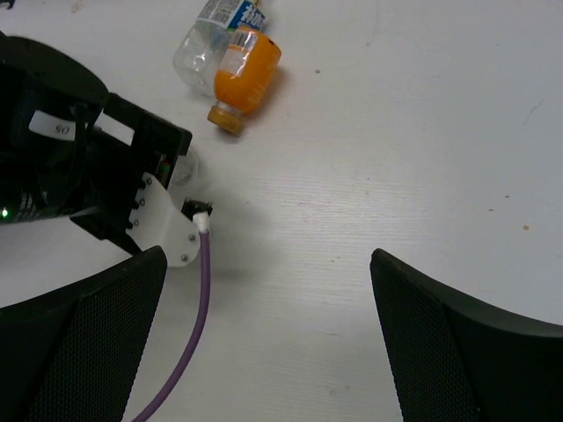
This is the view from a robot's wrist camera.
Prompt: In three-dimensional space, how far apart are the spot at (218, 251) and the spot at (82, 288)? No need to be exact. Say it as you would aloud.
Response: Three hundred twenty millimetres.

Prompt: Looking at this photo, what's the depth of the spot at (82, 288)? No need to be exact. Say it as you would aloud.
Response: Ninety-seven millimetres.

Prompt: How far is the spot at (442, 265) from where the picture was taken? No need to be exact. Say it as you would aloud.
Response: Three hundred fifty-three millimetres.

Prompt: The spot at (338, 167) or the spot at (471, 389): which one is farther away from the camera?
Response: The spot at (338, 167).

